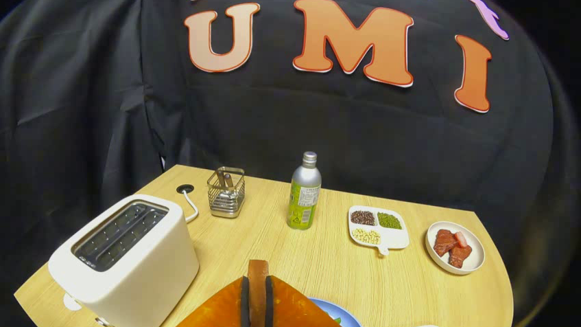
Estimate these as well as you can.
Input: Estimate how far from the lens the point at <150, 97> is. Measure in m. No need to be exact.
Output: 0.81 metres.
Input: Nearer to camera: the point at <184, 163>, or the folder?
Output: Can't see any folder.
